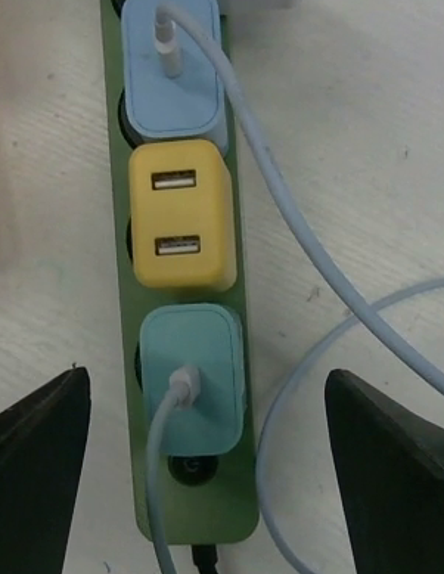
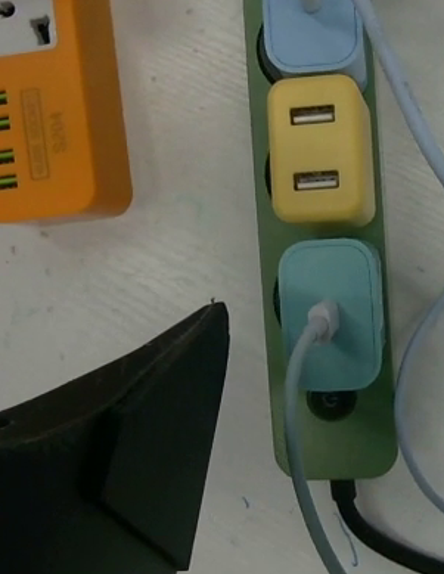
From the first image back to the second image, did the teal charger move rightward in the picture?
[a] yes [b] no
[a] yes
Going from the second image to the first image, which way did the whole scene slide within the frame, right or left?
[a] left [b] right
[a] left
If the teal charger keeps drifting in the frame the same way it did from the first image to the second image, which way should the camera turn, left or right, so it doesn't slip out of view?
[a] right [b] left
[a] right
